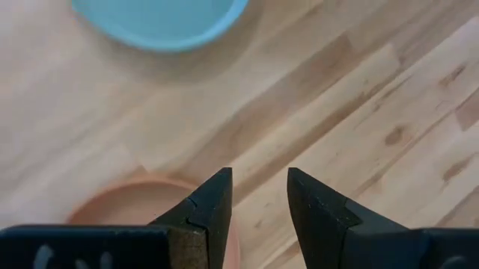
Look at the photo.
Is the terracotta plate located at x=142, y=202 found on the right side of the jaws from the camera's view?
No.
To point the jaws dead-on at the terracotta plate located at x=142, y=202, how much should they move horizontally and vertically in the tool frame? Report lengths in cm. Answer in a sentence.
The alignment correction needed for the terracotta plate located at x=142, y=202 in the end effector's frame is 11.4 cm left and 9.5 cm down.
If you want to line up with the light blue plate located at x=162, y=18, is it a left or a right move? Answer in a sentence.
With the gripper as reference, the light blue plate located at x=162, y=18 sits to the left.
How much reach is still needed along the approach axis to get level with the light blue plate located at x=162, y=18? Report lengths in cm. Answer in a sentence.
The gripper's remaining advance to be level with the light blue plate located at x=162, y=18 is 16.4 cm.
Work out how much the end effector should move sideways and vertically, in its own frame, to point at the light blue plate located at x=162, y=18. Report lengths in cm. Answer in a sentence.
The alignment correction needed for the light blue plate located at x=162, y=18 in the gripper's own frame is 8.8 cm left and 8.4 cm up.
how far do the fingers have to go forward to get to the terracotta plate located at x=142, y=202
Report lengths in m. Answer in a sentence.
Along the gripper's pointing direction, the terracotta plate located at x=142, y=202 lies ahead of the fingertips by 0.117 m.
